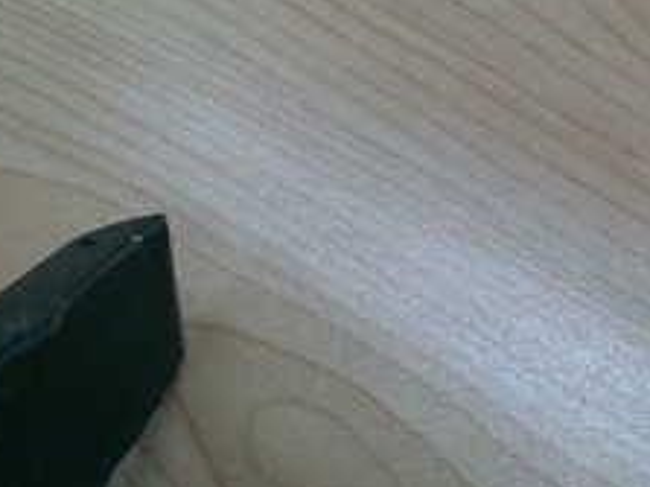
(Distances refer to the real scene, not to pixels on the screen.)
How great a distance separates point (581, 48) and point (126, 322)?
0.092 meters

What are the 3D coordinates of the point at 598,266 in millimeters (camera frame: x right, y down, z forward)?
(45, 4, 98)

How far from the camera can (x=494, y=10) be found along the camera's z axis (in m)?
0.120

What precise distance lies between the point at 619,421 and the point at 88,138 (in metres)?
0.102

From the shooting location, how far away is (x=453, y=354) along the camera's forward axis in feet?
0.317

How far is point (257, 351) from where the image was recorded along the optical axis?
4.02 inches

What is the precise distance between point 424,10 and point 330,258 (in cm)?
5.5

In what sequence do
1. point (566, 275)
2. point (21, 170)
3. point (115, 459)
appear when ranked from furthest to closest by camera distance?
point (21, 170), point (566, 275), point (115, 459)

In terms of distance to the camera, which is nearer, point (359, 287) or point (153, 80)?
point (359, 287)

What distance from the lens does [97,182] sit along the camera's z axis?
0.389 ft

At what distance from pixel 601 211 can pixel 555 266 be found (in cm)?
1.3

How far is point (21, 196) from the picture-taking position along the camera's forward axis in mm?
119

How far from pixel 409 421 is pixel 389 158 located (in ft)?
0.146

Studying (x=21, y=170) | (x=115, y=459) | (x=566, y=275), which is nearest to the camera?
(x=115, y=459)

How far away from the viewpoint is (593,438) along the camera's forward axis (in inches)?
3.49

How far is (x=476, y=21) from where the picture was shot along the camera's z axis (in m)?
0.120

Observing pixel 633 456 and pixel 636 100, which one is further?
pixel 636 100

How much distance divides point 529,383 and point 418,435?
1.8 centimetres

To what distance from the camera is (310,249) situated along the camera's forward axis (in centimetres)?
10.7

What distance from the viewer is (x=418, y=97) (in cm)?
11.5

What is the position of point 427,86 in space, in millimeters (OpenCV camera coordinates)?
(19, -29, 116)

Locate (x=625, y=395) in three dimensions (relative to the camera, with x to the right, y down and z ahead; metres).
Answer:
(0.045, 0.023, 0.090)

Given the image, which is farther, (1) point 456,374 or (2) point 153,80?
(2) point 153,80
